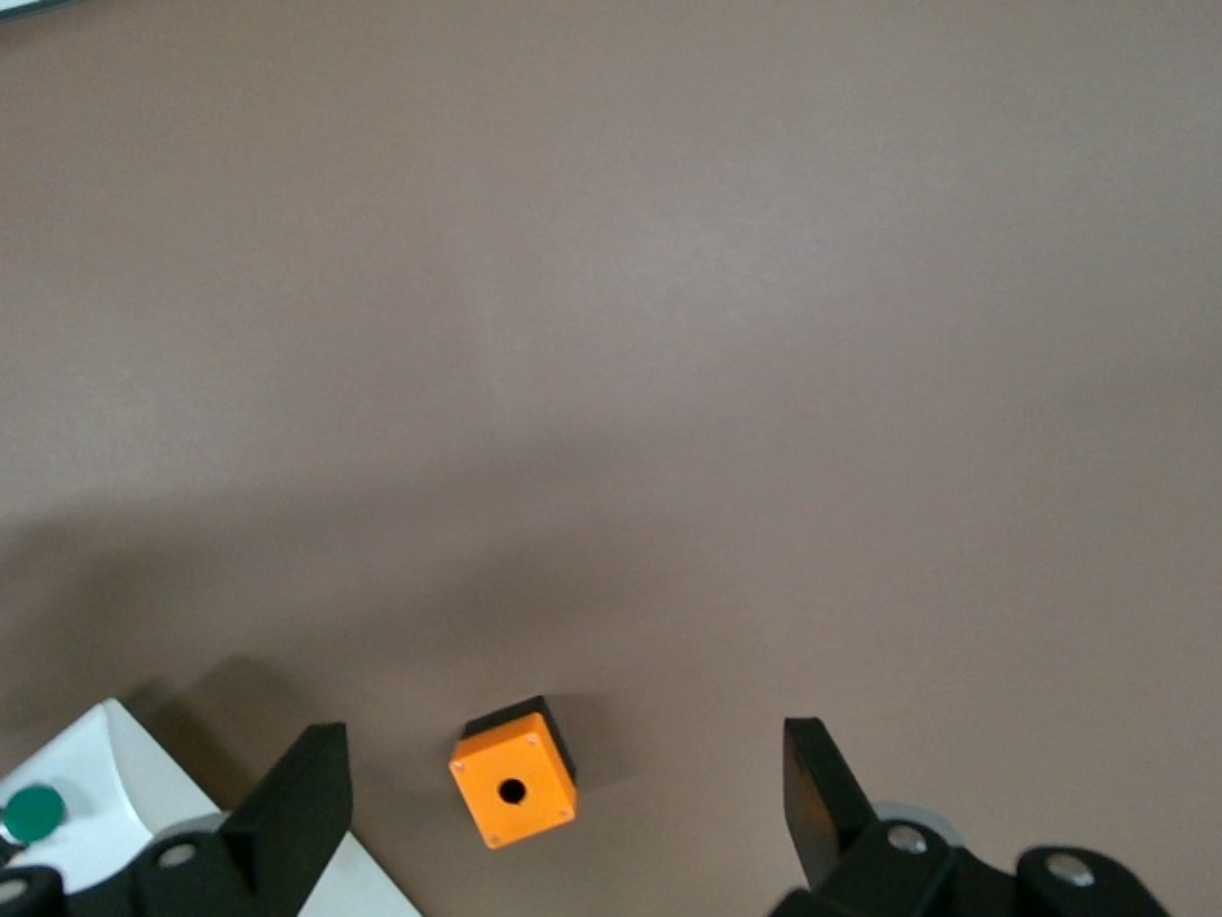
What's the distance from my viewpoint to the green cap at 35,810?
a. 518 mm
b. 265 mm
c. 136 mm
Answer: a
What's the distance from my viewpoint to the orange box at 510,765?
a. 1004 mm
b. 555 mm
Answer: b
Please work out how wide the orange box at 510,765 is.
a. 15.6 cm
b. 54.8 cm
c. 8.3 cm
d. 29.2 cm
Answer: c
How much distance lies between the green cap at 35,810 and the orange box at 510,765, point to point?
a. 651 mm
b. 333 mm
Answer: b
